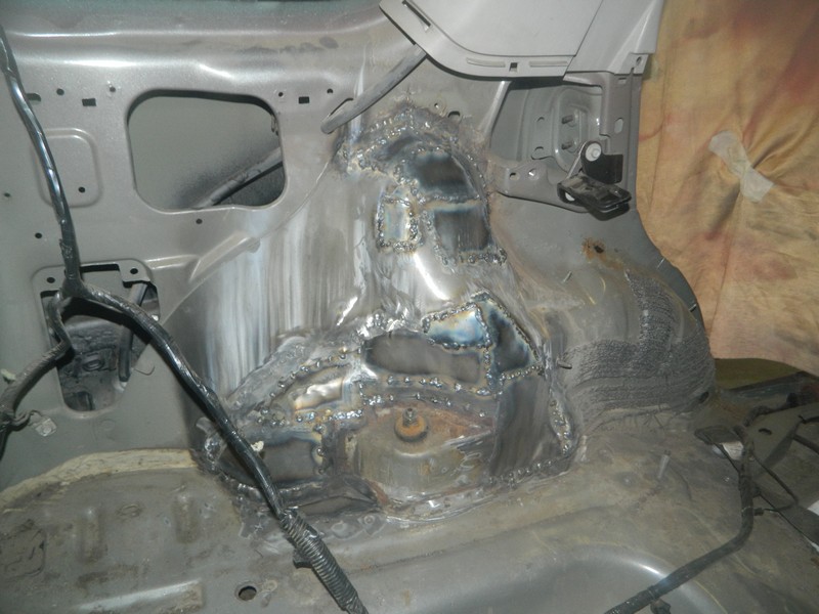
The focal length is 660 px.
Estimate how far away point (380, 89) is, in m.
0.915
